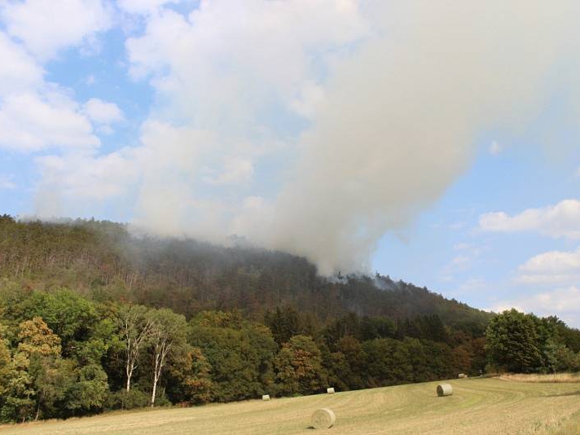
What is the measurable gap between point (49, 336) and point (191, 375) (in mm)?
25697

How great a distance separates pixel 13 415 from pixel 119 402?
15.1 m

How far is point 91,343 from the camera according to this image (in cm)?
6384

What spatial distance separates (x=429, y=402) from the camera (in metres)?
45.1

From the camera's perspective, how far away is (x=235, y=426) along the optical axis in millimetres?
36625

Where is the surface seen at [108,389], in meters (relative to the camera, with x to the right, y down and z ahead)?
(-27.52, 26.21, 67.18)

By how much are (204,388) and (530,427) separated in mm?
64614

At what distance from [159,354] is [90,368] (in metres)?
16.5

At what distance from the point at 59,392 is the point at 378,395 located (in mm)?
41500

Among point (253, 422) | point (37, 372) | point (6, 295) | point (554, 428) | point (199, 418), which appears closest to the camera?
point (554, 428)

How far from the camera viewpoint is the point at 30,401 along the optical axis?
55.1m

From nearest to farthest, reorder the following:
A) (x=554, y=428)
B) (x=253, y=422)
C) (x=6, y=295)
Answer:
(x=554, y=428)
(x=253, y=422)
(x=6, y=295)

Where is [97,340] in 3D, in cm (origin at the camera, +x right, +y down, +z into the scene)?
(-2800, 1797, 6435)

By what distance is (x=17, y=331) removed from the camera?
59447 mm

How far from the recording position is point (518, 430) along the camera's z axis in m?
21.8

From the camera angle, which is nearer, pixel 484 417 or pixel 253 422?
pixel 484 417

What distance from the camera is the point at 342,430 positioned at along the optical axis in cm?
3014

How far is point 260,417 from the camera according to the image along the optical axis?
43.5 m

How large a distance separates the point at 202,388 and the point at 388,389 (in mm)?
31902

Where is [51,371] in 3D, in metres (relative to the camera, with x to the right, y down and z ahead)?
(-30.02, 19.48, 55.94)

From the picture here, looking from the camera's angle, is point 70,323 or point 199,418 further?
point 70,323

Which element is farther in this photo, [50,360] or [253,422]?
[50,360]

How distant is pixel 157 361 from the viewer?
74.6 metres
